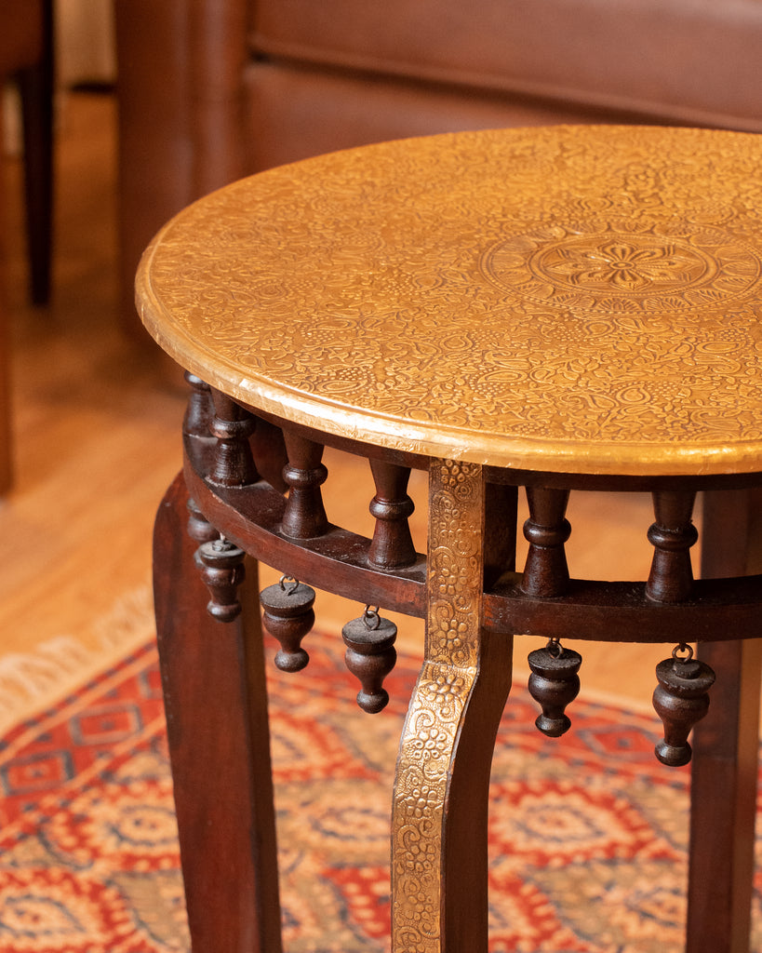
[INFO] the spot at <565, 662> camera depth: 1.083 metres.
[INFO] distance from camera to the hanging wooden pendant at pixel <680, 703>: 1.069 metres.
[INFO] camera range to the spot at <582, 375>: 1.063 metres.
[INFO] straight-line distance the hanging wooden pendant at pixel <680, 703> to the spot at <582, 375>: 0.176 metres.
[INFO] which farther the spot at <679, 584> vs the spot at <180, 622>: The spot at <180, 622>.
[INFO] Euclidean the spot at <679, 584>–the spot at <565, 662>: 0.078 metres.
